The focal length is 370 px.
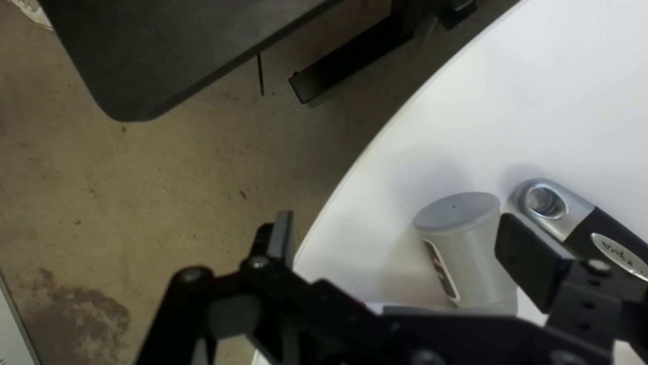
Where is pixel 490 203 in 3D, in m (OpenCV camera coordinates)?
(0.092, 0.011, 0.205)

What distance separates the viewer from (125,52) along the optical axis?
215 millimetres

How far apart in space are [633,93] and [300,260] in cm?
21.5

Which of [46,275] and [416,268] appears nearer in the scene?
[416,268]

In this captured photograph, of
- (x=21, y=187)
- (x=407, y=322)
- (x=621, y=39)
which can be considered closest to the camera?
(x=407, y=322)

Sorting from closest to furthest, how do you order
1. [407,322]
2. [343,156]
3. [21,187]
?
[407,322] → [343,156] → [21,187]

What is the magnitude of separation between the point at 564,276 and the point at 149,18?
9.17 inches

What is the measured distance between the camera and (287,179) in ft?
3.432

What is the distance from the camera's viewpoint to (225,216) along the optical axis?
3.578ft

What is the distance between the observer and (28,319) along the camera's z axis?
1.266 metres

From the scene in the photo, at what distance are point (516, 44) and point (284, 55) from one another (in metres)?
0.846

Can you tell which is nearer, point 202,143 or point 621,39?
point 621,39

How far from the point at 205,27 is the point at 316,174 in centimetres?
83.3

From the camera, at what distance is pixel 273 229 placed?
141 millimetres

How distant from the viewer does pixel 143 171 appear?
110.8 centimetres

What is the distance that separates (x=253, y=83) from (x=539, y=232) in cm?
96.0

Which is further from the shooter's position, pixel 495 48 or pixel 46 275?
pixel 46 275

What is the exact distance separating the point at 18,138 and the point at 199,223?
63.9 centimetres

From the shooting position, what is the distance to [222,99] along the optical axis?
3.388 feet

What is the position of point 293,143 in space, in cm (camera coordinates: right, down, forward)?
(-8.3, -11.0, 102.4)

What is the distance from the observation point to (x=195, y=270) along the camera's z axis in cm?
10.6

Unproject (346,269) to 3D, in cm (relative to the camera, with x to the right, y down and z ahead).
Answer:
(1.4, 5.7, 24.5)

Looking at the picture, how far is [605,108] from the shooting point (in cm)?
20.6
